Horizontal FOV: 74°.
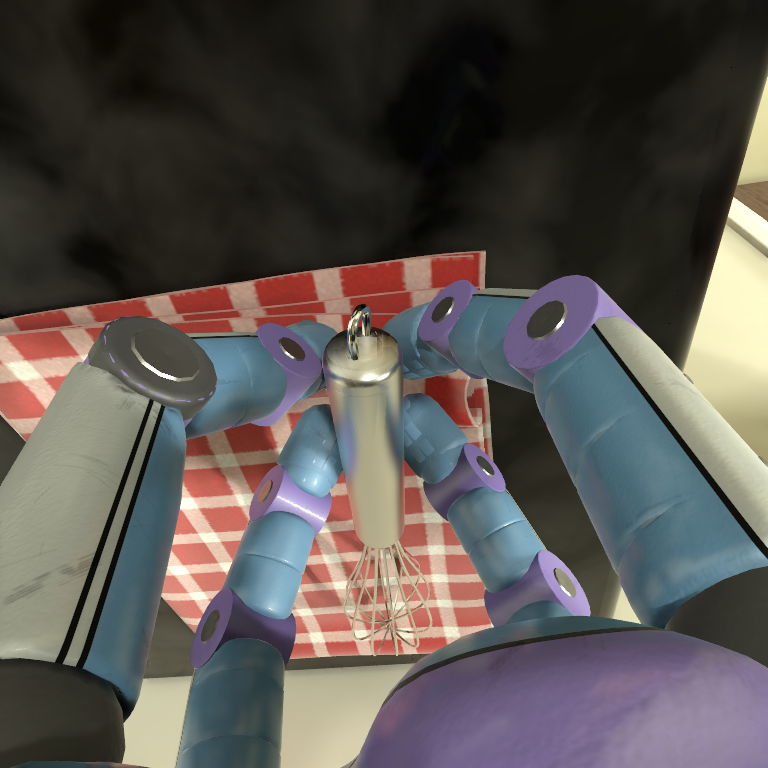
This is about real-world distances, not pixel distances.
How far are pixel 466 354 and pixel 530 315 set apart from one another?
0.075 feet

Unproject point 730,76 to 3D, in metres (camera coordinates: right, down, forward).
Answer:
(0.102, -0.091, 0.150)

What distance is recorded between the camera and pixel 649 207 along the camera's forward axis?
0.575 feet

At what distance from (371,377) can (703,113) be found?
13.4cm

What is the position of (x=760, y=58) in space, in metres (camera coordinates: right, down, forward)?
(0.110, -0.095, 0.149)

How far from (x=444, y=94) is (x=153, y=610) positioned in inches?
6.06

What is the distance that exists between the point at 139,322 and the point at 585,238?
6.03 inches

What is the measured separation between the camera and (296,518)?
0.158 meters

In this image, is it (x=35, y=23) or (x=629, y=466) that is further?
(x=35, y=23)

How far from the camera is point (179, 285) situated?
197 mm

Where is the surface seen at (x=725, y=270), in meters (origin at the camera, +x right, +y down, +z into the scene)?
(0.531, -0.176, 0.790)

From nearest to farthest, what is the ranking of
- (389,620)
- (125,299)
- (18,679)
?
(18,679) → (125,299) → (389,620)

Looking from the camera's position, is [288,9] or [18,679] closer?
[18,679]

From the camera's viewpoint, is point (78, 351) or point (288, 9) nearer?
point (288, 9)

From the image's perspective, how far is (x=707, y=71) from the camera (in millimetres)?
149

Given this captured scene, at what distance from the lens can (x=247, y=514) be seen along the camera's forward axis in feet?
0.942

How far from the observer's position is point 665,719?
0.026m

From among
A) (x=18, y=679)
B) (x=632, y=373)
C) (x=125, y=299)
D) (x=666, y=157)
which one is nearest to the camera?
(x=18, y=679)

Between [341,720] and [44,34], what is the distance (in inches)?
18.03

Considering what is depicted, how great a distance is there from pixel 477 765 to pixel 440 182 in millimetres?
169

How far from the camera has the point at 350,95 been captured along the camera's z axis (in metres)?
0.154

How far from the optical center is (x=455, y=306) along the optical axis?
130mm

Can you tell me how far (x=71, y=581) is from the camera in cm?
5.5
